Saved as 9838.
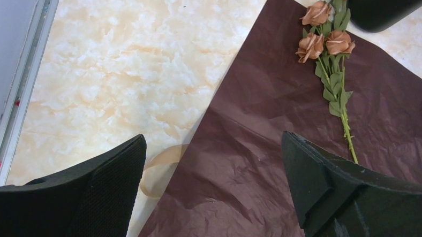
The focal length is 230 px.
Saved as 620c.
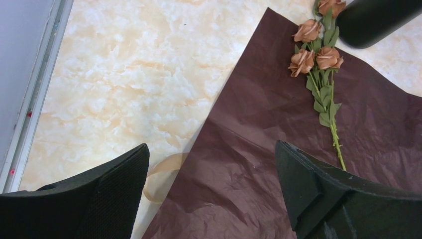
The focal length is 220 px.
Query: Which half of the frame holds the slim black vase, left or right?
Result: right
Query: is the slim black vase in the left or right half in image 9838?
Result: right
